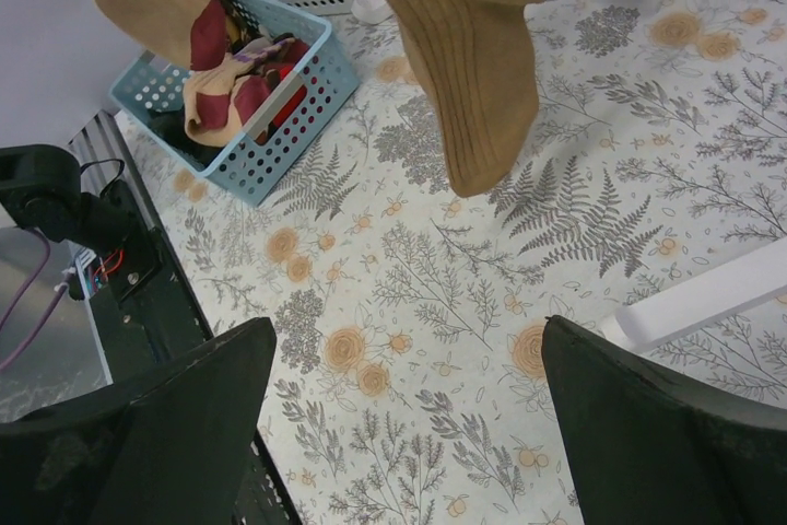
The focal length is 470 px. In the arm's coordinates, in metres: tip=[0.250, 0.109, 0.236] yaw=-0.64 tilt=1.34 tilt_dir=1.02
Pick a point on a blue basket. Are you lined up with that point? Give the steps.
Blue basket: pixel (248, 168)
Where the gripper would land if lowered straight down: (530, 419)
Offset right in the picture ≈ -0.254 m
Offset up in the picture ≈ 0.263 m
Picture right, in the arm's axes = (cos(yaw), sin(yaw)) = (cos(-0.64), sin(-0.64)) = (0.802, -0.597)
Picture up, in the arm's axes = (-sin(yaw), cos(yaw)) = (0.597, 0.802)
Move = offset right × picture right + offset up × picture up = -0.254 × (0.802, -0.597) + 0.263 × (0.597, 0.802) = (-0.047, 0.363) m
Target = tip + move = (0.250, 0.109) + (-0.047, 0.363) = (0.203, 0.472) m
Distance to move = √((-0.047)² + 0.363²) = 0.366 m
Lined up (within 0.02 m)? 0.366 ≥ 0.02, so no
